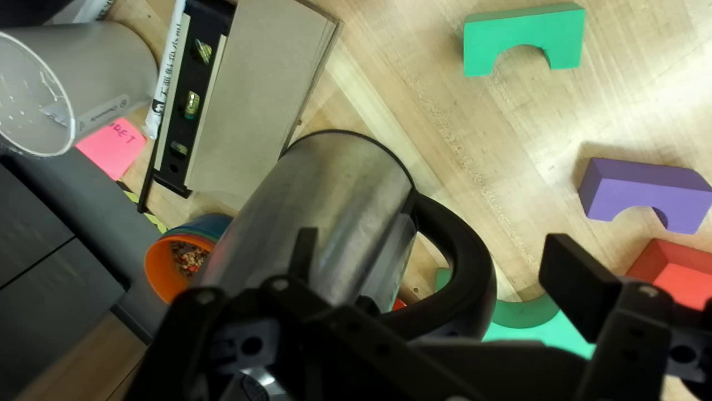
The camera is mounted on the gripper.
Between the handle at <473, 262> and point <497, 259>, the distance is 15.4 centimetres.
Between point <511, 120> and point <411, 376>, the distance is 30.8 centimetres.
Between point <614, 243> and point <563, 272>, the distance is 27.8 centimetres.
Between point <70, 157> and point <224, 345>, the distance is 232.6 centimetres.
Of the handle at <473, 262> and point <224, 345>, nearest the camera position is point <224, 345>.
